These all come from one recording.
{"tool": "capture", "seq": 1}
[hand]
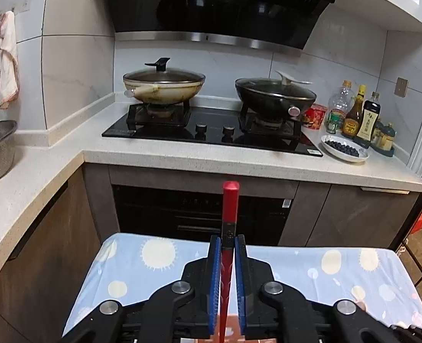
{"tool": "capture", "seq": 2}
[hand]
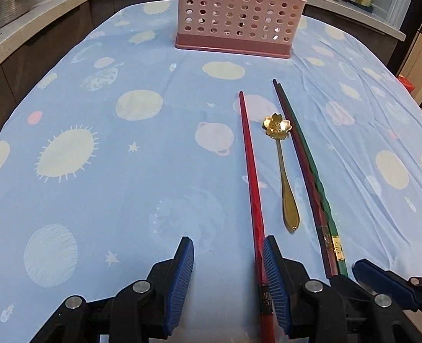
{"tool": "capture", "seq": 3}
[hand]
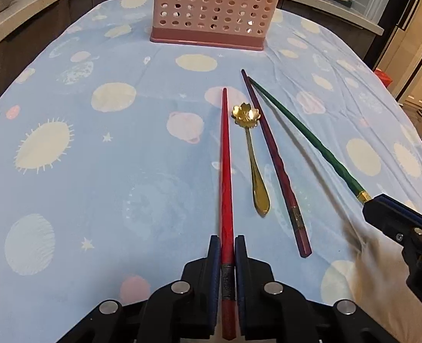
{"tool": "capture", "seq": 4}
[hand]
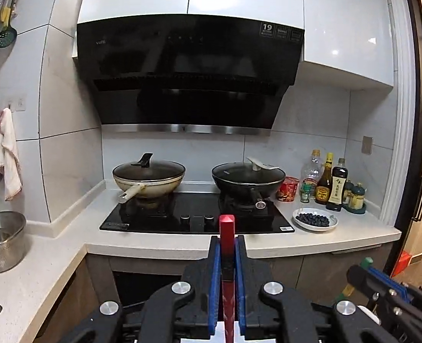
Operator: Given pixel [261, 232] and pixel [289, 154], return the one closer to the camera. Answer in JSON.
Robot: {"answer": "pixel [261, 232]"}
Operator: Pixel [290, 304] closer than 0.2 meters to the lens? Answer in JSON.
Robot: {"answer": true}
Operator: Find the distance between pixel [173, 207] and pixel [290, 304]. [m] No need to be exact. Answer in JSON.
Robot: {"answer_m": 1.00}
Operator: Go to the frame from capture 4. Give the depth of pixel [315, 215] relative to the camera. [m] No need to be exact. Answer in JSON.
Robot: {"answer_m": 0.95}
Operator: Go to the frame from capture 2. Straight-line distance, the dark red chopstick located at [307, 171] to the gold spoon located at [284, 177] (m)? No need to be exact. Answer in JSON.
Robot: {"answer_m": 0.02}
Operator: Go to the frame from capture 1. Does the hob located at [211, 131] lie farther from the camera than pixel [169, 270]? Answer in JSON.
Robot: {"answer": true}
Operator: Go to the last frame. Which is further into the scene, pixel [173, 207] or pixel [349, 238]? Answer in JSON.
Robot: {"answer": "pixel [173, 207]"}
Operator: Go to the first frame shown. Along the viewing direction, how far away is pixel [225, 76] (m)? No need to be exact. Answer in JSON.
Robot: {"answer_m": 1.08}
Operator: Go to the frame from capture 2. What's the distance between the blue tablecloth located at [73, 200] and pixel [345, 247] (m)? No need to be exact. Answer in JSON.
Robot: {"answer_m": 0.21}
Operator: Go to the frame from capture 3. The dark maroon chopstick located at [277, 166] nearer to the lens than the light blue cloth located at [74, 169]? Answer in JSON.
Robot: {"answer": false}
